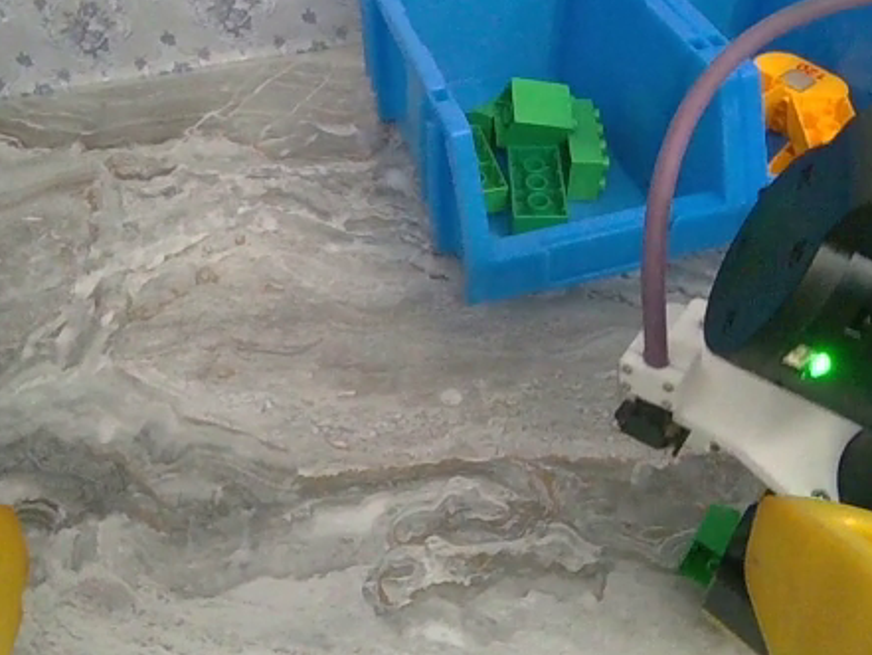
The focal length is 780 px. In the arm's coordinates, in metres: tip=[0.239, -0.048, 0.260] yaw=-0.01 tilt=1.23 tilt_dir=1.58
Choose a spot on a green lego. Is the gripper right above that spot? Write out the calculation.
Green lego: pixel (540, 206)
Where the gripper would land: below the image
Gap right in the image ≈ 0.082 m
Gap up in the image ≈ 0.298 m
Image right, in the arm's axes = (cos(yaw), sin(yaw)) = (cos(-0.01), sin(-0.01)) = (1.000, -0.010)
Image up, in the arm's axes = (-sin(yaw), cos(yaw)) = (0.010, 1.000)
Move = gap right × image right + gap up × image up = 0.082 × (1.000, -0.010) + 0.298 × (0.010, 1.000) = (0.085, 0.297) m
Goal = tip + move = (0.239, -0.048) + (0.085, 0.297) = (0.324, 0.249) m
Length of the move = √(0.085² + 0.297²) = 0.309 m
Lined up (within 0.02 m)? 0.309 ≥ 0.02, so no
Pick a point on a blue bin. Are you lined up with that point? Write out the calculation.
Blue bin: pixel (610, 2)
Where the gripper would land: below the image
Gap right in the image ≈ 0.133 m
Gap up in the image ≈ 0.399 m
Image right, in the arm's axes = (cos(yaw), sin(yaw)) = (cos(-0.01), sin(-0.01)) = (1.000, -0.010)
Image up, in the arm's axes = (-sin(yaw), cos(yaw)) = (0.010, 1.000)
Move = gap right × image right + gap up × image up = 0.133 × (1.000, -0.010) + 0.399 × (0.010, 1.000) = (0.137, 0.398) m
Goal = tip + move = (0.239, -0.048) + (0.137, 0.398) = (0.376, 0.350) m
Length of the move = √(0.137² + 0.398²) = 0.421 m
Lined up (within 0.02 m)? 0.421 ≥ 0.02, so no
